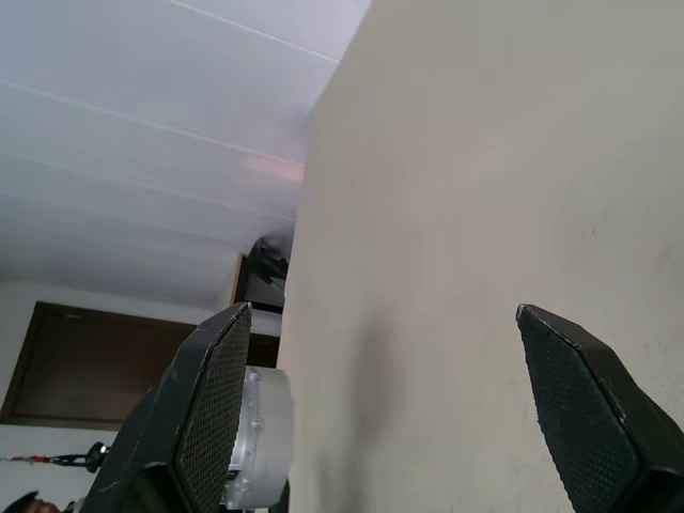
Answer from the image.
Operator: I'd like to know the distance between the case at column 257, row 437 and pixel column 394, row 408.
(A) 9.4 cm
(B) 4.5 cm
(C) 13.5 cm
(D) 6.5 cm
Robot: (A) 9.4 cm
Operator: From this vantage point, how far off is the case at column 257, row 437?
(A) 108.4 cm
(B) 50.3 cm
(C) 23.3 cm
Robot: (C) 23.3 cm
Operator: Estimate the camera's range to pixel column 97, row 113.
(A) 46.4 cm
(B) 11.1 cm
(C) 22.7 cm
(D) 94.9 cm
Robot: (D) 94.9 cm
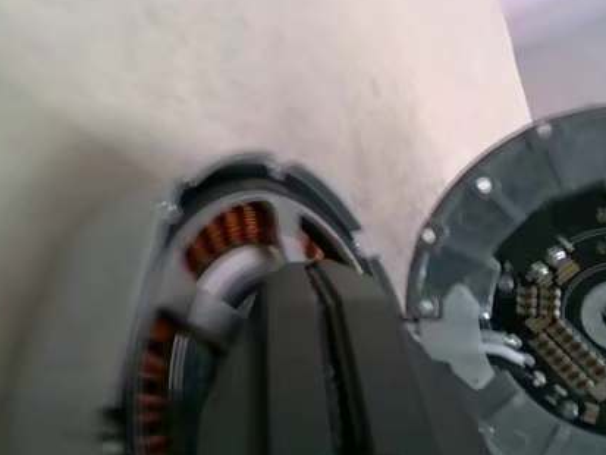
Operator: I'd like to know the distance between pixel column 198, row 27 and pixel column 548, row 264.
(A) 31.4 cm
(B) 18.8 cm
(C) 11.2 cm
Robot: (C) 11.2 cm
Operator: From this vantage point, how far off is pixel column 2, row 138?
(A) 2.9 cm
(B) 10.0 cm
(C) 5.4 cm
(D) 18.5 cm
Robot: (B) 10.0 cm
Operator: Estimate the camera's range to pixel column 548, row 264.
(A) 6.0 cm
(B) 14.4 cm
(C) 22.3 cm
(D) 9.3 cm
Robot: (B) 14.4 cm
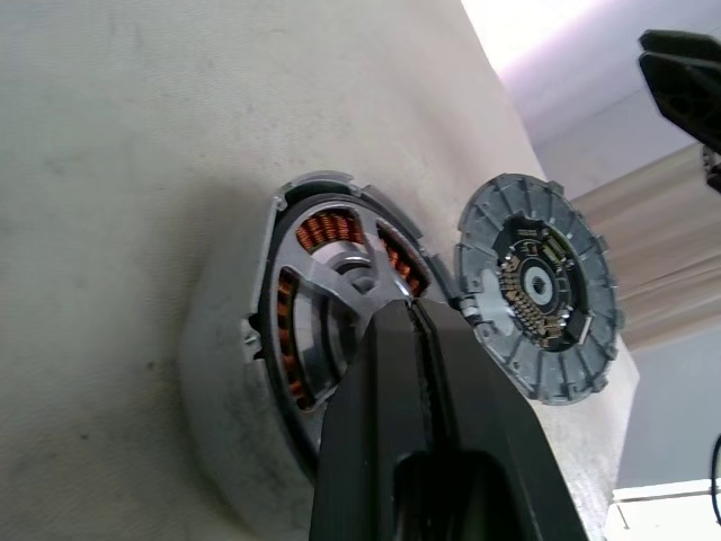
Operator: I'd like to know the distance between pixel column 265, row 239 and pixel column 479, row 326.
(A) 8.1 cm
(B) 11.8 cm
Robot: (A) 8.1 cm
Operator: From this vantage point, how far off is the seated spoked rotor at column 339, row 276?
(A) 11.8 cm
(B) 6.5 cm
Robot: (A) 11.8 cm
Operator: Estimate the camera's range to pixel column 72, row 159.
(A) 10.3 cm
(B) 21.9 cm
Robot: (A) 10.3 cm
